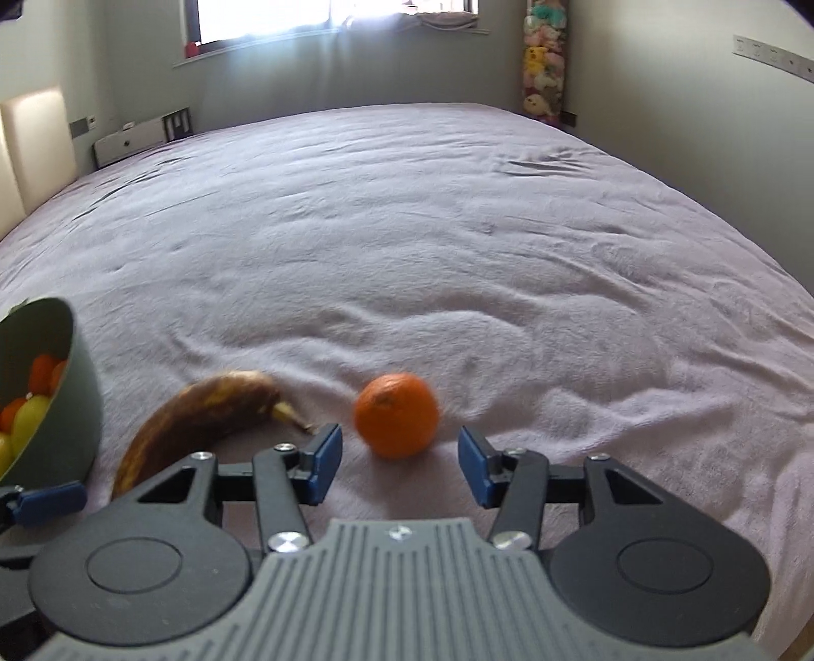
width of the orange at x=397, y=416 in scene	4.4 centimeters
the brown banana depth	20.4 centimeters
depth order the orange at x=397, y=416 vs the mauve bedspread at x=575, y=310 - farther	the mauve bedspread
